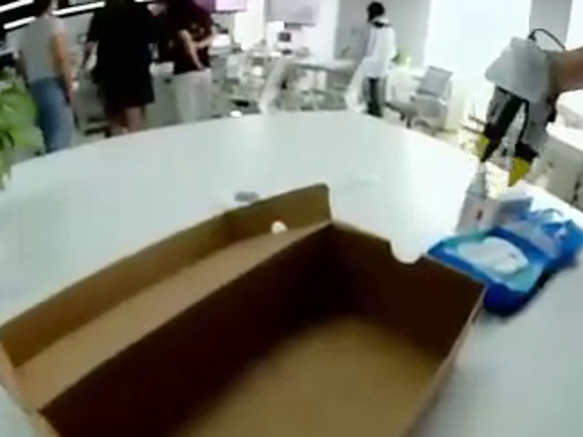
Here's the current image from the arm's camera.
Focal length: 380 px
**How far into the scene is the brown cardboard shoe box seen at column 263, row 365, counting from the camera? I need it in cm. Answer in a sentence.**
The z-distance from the camera to the brown cardboard shoe box seen at column 263, row 365 is 30.0 centimetres.

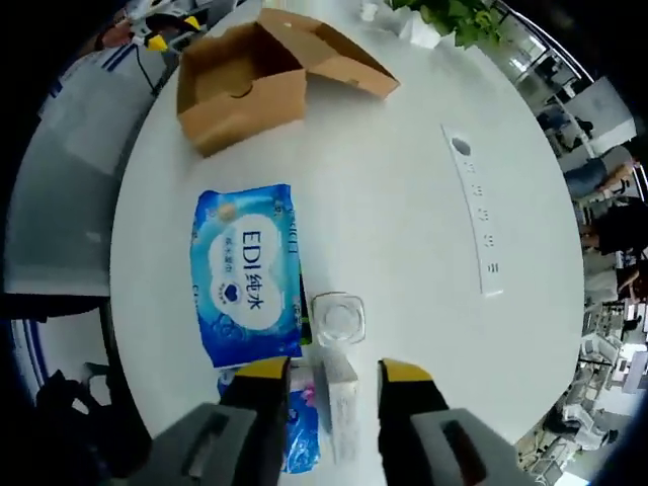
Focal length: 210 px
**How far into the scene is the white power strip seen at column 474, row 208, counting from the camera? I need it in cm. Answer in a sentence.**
The z-distance from the camera to the white power strip seen at column 474, row 208 is 26.8 centimetres.

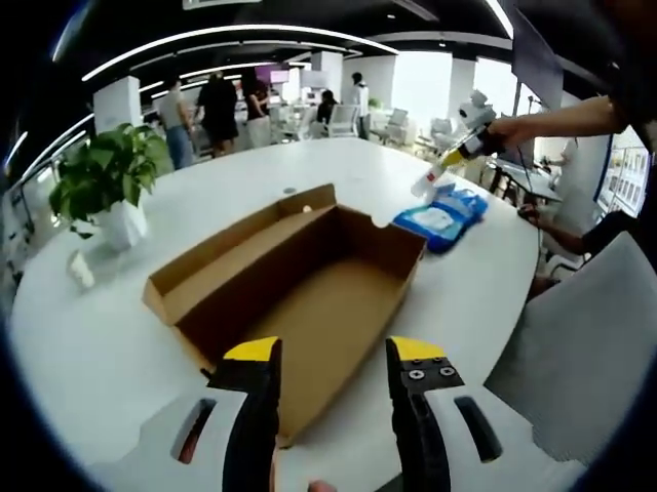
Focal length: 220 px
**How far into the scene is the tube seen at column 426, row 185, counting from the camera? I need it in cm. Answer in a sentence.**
The z-distance from the camera to the tube seen at column 426, row 185 is 40.6 centimetres.

